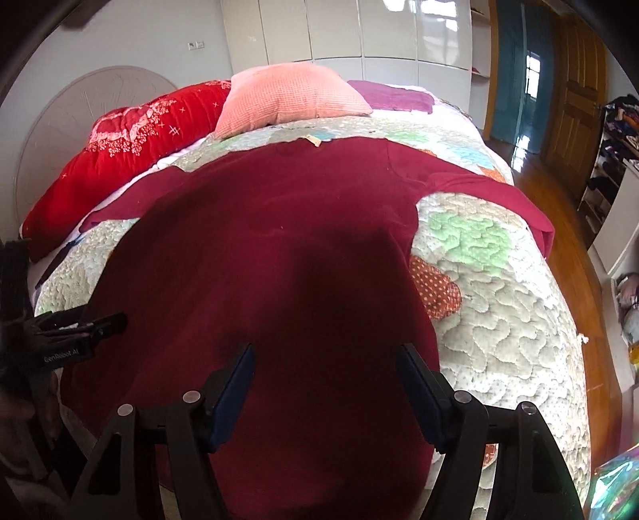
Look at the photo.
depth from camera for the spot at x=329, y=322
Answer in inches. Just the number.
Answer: 6.0
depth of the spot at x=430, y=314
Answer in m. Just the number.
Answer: 0.168
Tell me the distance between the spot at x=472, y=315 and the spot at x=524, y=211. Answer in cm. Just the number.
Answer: 22.0
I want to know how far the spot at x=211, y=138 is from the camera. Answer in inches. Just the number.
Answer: 22.4
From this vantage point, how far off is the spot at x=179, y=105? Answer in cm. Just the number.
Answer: 52.1
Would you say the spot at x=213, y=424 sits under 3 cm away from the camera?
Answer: no
